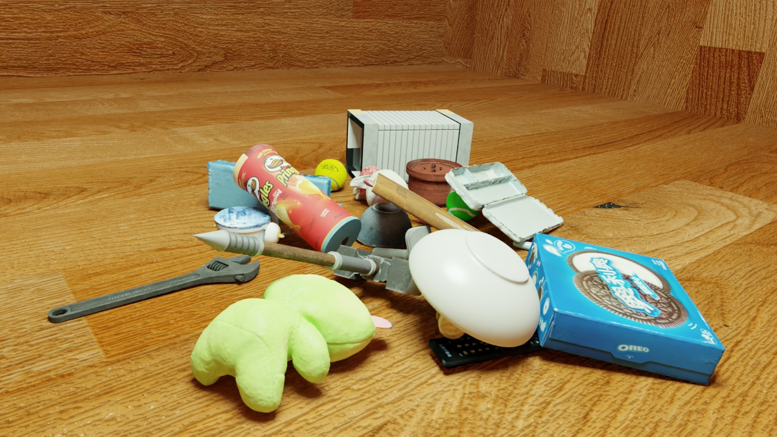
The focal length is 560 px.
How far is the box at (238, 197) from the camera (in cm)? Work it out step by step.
Opposite edges: (207, 184), (330, 186)
Actual size across the line of sight ≈ 22.8 cm
Size in pixels = sqrt((330 - 207)^2 + (186 - 184)^2) = 123 px
Depth = focal length * actual size / size in pixels = 560 * 22.8 / 123 = 103.8 cm
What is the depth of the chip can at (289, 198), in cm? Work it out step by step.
Opposite edges: (241, 155), (351, 245)
Actual size across the line of sight ≈ 22.8 cm
Size in pixels = sqrt((351 - 241)^2 + (245 - 155)^2) = 142 px
Depth = focal length * actual size / size in pixels = 560 * 22.8 / 142 = 89.9 cm
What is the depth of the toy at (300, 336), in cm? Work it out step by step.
Opposite edges: (201, 384), (351, 290)
Actual size across the line of sight ≈ 19.4 cm
Size in pixels = sqrt((351 - 201)^2 + (384 - 290)^2) = 177 px
Depth = focal length * actual size / size in pixels = 560 * 19.4 / 177 = 61.4 cm
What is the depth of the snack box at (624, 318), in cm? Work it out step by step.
Opposite edges: (539, 303), (724, 347)
Actual size across the line of sight ≈ 25.2 cm
Size in pixels = sqrt((724 - 539)^2 + (347 - 303)^2) = 190 px
Depth = focal length * actual size / size in pixels = 560 * 25.2 / 190 = 74.3 cm
